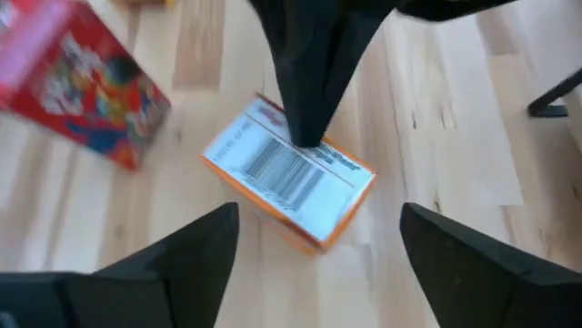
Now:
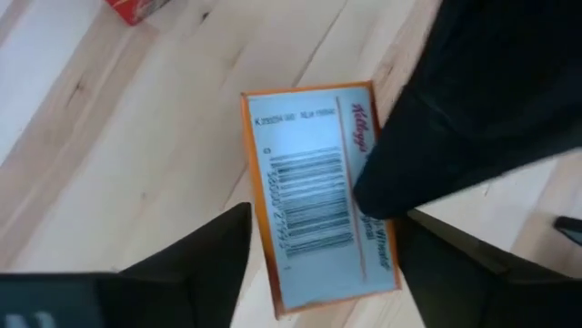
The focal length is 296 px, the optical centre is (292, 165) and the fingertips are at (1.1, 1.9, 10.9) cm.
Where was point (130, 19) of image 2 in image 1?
[133, 167]
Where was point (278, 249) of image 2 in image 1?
[285, 211]
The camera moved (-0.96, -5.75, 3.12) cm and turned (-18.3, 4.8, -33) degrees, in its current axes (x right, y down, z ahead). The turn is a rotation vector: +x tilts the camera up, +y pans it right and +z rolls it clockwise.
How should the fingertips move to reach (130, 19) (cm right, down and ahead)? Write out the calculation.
Same point in image 1: (133, 167)
Lens distortion: small
With the camera's turn undone = (133, 167) rotated by (18.3, -4.8, 33) degrees = (140, -40)
Disparity in y = -40 - 19 = -59 px
Pixels from centre = -40 - 165 = -205 px
Depth = (focal length * move down - pixels from centre * move ahead) / disparity = (296 * (-5.75) - (-205) * 3.12) / (-59) = (-1702 - (-639.6)) / (-59) = -1062.4 / (-59) = 18.0 cm
Right of the camera ~ -10.0 cm
Down from the camera ~ -9.0 cm
From the fingertips = (right, down, depth) - fingertips = (-10.0, -9.0, 18.0) - (1.1, 1.9, 10.9) = (-11.1, -10.9, 7.1) cm
Between the fingers? no
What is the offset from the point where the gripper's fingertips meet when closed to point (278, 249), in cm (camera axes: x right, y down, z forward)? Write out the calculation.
Same point in image 1: (285, 211)
Lens distortion: small
With the camera's turn undone = (285, 211) rotated by (18.3, -4.8, 33) degrees = (264, 102)
Disparity in y = 102 - 249 = -147 px
Pixels from centre = 102 - 165 = -63 px
Depth = (focal length * move down - pixels from centre * move ahead) / disparity = (296 * (-5.75) - (-63) * 3.12) / (-147) = (-1702 - (-196.56)) / (-147) = -1505.44 / (-147) = 10.2 cm
Right of the camera = (x - centre x) * depth / focal length = (278 - 292) * 10.2 / 296 = -0.5 cm
Down from the camera = (y - centre y) * depth / focal length = (249 - 165) * 10.2 / 296 = 2.9 cm
From the fingertips = (right, down, depth) - fingertips = (-0.5, 2.9, 10.2) - (1.1, 1.9, 10.9) = (-1.6, 1.0, -0.7) cm
Between the fingers? yes
